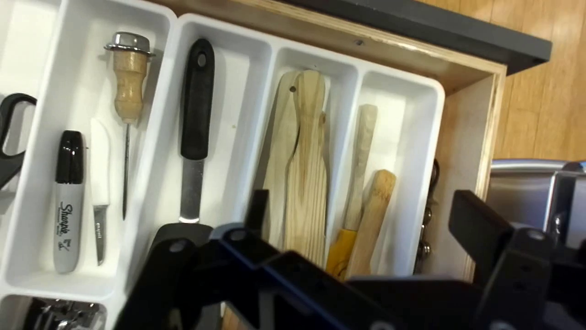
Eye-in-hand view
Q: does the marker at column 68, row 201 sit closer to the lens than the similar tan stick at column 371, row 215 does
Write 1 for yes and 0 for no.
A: 1
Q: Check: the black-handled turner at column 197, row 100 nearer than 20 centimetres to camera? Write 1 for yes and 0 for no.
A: 0
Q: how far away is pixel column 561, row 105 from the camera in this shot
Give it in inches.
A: 49.6 inches
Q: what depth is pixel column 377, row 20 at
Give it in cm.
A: 29.9 centimetres
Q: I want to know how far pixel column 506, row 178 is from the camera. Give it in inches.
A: 14.5 inches
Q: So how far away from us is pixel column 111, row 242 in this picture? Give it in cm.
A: 34.5 centimetres
